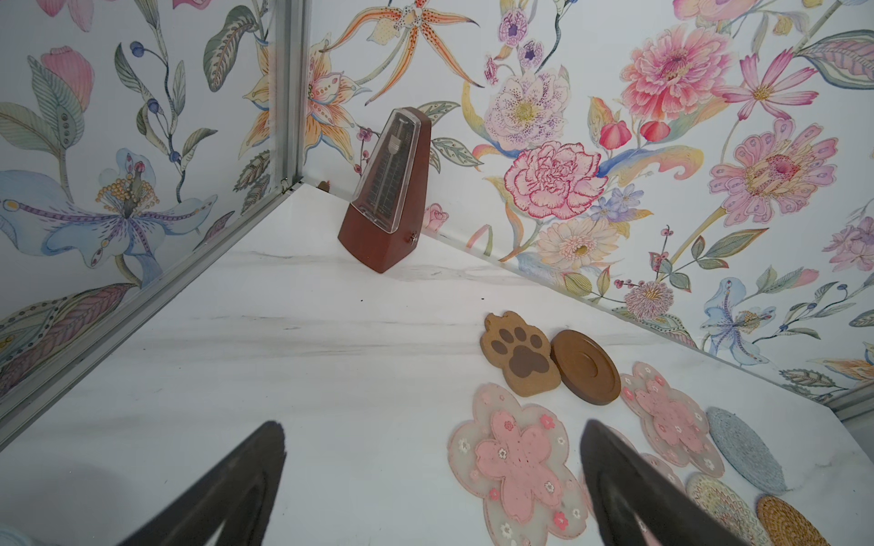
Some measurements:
To center on the front-row pink flower coaster at pixel 508,448, the arm must translate right.
The remaining forward travel before the fingers are even with the front-row pink flower coaster at pixel 508,448 is 0.155 m.
